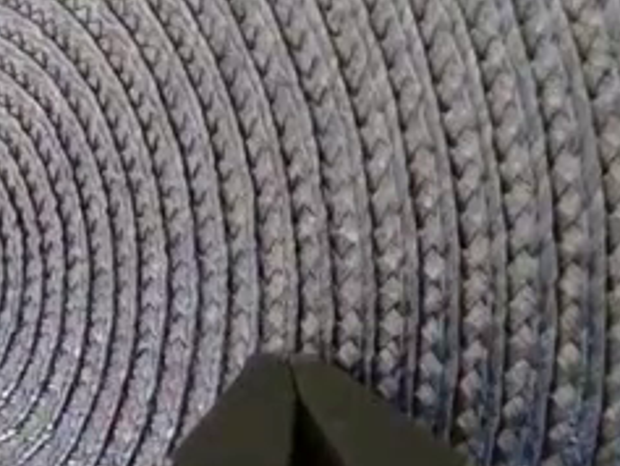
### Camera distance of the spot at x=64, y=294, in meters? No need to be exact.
0.13

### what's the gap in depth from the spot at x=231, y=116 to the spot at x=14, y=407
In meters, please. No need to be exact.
0.02

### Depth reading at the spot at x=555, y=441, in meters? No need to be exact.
0.09

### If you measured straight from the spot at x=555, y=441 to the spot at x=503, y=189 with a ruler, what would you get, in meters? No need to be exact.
0.03

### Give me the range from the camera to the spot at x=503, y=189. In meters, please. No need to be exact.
0.10

